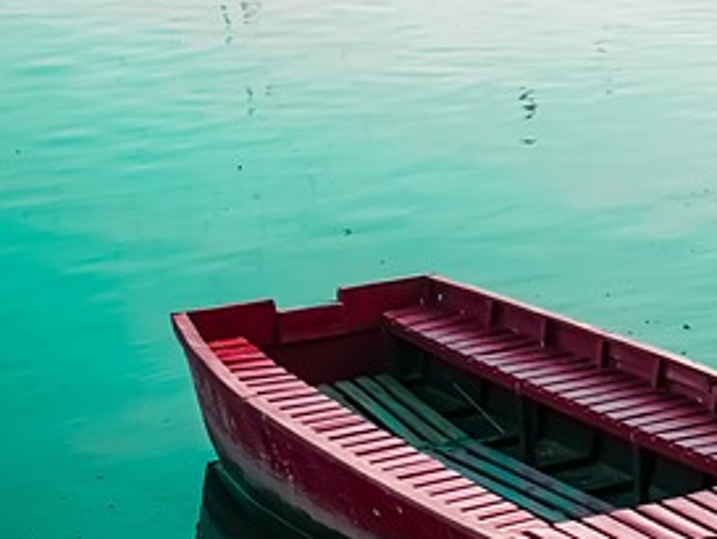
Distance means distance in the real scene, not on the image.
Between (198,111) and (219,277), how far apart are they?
24.7 feet

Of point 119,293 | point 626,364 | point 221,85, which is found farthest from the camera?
point 221,85

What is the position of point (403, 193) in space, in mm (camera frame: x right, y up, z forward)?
(504, 859, 24019)

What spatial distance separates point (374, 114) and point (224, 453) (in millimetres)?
12220

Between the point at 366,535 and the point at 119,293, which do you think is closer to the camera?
the point at 366,535

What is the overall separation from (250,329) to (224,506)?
1453mm

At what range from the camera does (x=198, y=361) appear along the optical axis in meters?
15.8

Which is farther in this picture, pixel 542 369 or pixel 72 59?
pixel 72 59

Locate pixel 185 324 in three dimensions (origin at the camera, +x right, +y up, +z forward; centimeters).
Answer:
(-133, -42, 1644)

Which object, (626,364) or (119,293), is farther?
(119,293)

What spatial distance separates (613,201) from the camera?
2328cm

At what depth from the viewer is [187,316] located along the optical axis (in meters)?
16.6

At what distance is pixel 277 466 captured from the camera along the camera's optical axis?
14.8 m

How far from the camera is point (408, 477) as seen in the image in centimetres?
1374

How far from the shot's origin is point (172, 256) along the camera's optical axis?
2207cm

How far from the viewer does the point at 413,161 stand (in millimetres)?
25263

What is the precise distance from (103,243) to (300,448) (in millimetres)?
8634

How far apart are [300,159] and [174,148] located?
1718mm

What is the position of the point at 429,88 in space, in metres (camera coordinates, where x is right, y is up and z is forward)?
(0.97, 2.48, 29.14)

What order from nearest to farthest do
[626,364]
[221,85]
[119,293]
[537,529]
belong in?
[537,529] < [626,364] < [119,293] < [221,85]

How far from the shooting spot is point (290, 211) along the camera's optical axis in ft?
77.1

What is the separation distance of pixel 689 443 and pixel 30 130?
15.3 meters

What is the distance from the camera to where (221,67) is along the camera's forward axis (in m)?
31.1
